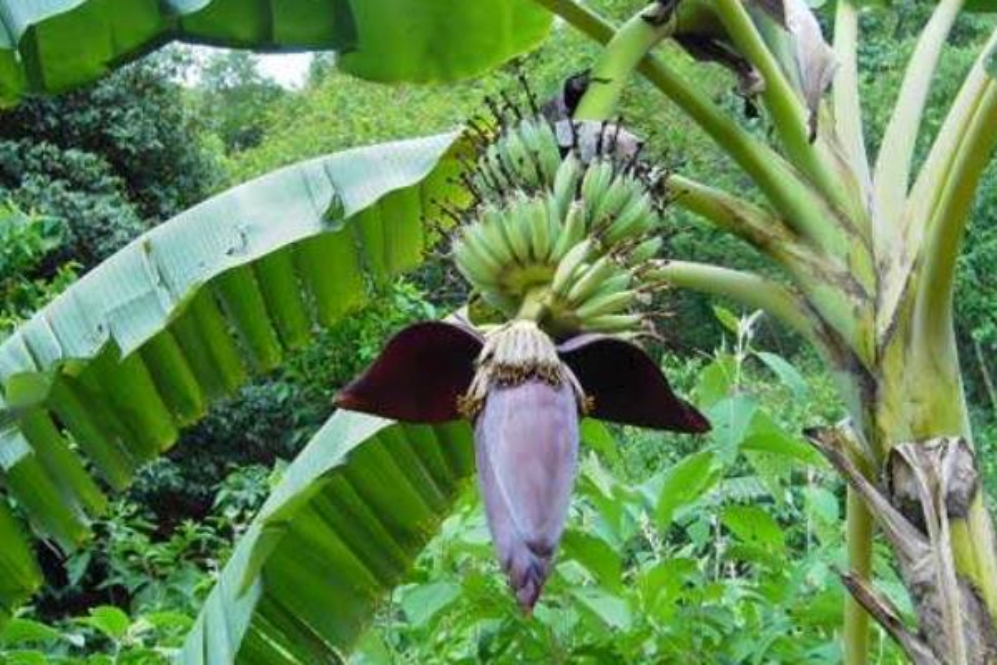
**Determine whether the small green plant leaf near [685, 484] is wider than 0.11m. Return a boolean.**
false

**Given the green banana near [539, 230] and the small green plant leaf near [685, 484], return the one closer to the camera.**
The green banana.

